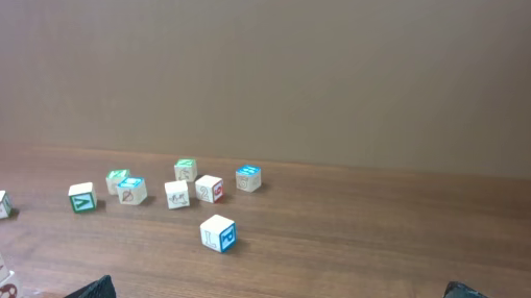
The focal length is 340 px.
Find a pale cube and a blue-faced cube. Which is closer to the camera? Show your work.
Pale cube: pixel (211, 183), depth: about 50.3 cm
Blue-faced cube: pixel (217, 227), depth: about 40.0 cm
Comparison: 40.0 < 50.3
Closer to the camera: blue-faced cube
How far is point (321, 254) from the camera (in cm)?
40.2
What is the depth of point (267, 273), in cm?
37.2
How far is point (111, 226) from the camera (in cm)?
45.4
